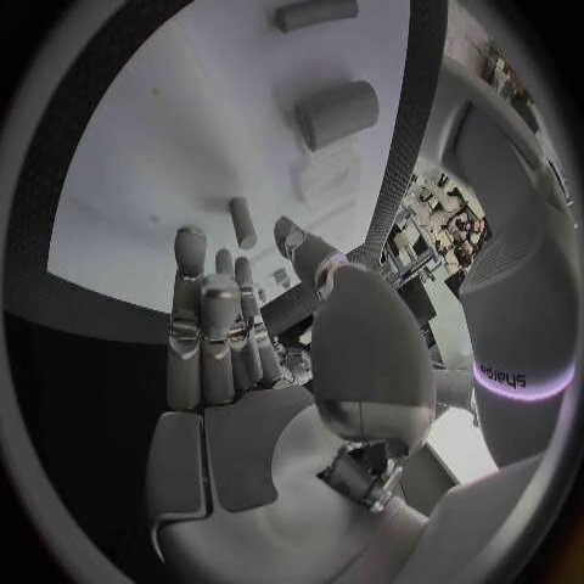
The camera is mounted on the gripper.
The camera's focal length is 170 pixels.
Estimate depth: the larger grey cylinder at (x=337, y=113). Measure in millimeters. It's about 85mm away.
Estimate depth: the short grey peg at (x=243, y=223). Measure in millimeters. It's about 122mm away.
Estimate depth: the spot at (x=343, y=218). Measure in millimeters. It's about 240mm away.
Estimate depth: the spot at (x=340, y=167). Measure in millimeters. It's about 156mm away.
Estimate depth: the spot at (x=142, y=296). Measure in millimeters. It's about 162mm away.
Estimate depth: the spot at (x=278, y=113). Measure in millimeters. It's about 97mm away.
